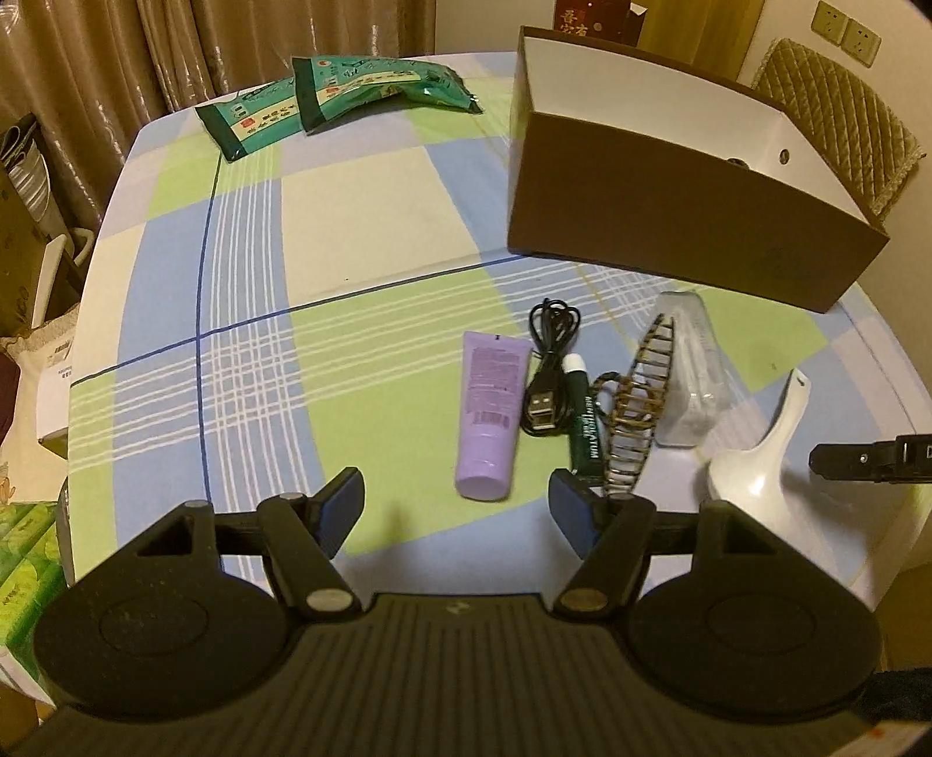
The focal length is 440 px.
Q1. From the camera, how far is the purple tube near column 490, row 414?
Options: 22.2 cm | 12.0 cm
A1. 22.2 cm

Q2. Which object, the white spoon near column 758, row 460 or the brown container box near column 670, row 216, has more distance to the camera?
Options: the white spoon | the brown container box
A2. the brown container box

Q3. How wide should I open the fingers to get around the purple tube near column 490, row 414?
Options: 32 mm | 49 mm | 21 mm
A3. 32 mm

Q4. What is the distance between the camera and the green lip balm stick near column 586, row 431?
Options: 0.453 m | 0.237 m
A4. 0.237 m

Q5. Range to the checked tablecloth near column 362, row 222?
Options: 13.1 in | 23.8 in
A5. 13.1 in

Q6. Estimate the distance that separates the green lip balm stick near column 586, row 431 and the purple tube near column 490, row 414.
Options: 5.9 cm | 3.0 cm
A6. 5.9 cm

